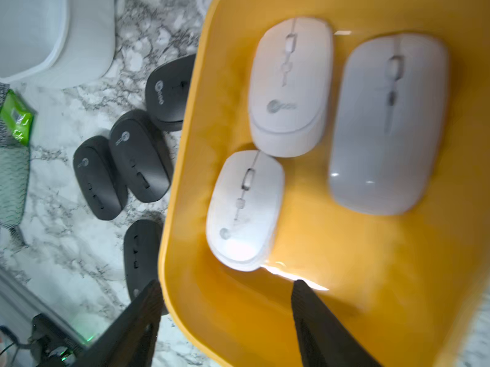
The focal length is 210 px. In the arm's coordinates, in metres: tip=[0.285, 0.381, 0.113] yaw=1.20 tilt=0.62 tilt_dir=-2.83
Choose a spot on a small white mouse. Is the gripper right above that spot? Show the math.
Small white mouse: pixel (247, 197)
Where the gripper would land: (268, 248)
Gap right in the picture ≈ -0.017 m
Gap up in the picture ≈ 0.036 m
Picture right, in the arm's axes = (cos(yaw), sin(yaw)) = (cos(1.20), sin(1.20)) = (0.362, 0.932)
Picture up, in the arm's axes = (-sin(yaw), cos(yaw)) = (-0.932, 0.362)
Move = gap right × picture right + gap up × picture up = -0.017 × (0.362, 0.932) + 0.036 × (-0.932, 0.362) = (-0.040, -0.003) m
New position = tip + move = (0.285, 0.381) + (-0.040, -0.003) = (0.245, 0.378) m
Distance to move = √((-0.040)² + (-0.003)²) = 0.040 m
Lined up (within 0.02 m)? 0.040 ≥ 0.02, so no
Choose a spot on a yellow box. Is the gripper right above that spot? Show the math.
Yellow box: pixel (403, 270)
Where the gripper would land: (268, 248)
Gap right in the picture ≈ 0.088 m
Gap up in the picture ≈ -0.006 m
Picture right, in the arm's axes = (cos(yaw), sin(yaw)) = (cos(1.20), sin(1.20)) = (0.362, 0.932)
Picture up, in the arm's axes = (-sin(yaw), cos(yaw)) = (-0.932, 0.362)
Move = gap right × picture right + gap up × picture up = 0.088 × (0.362, 0.932) + (-0.006) × (-0.932, 0.362) = (0.037, 0.080) m
New position = tip + move = (0.285, 0.381) + (0.037, 0.080) = (0.322, 0.461) m
Distance to move = √(0.037² + 0.080²) = 0.088 m
Lined up (within 0.02 m)? 0.088 ≥ 0.02, so no
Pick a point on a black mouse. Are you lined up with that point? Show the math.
Black mouse: pixel (101, 183)
Where the gripper would land: (268, 248)
Gap right in the picture ≈ -0.195 m
Gap up in the picture ≈ 0.043 m
Picture right, in the arm's axes = (cos(yaw), sin(yaw)) = (cos(1.20), sin(1.20)) = (0.362, 0.932)
Picture up, in the arm's axes = (-sin(yaw), cos(yaw)) = (-0.932, 0.362)
Move = gap right × picture right + gap up × picture up = -0.195 × (0.362, 0.932) + 0.043 × (-0.932, 0.362) = (-0.111, -0.166) m
New position = tip + move = (0.285, 0.381) + (-0.111, -0.166) = (0.174, 0.215) m
Distance to move = √((-0.111)² + (-0.166)²) = 0.200 m
Lined up (within 0.02 m)? 0.200 ≥ 0.02, so no
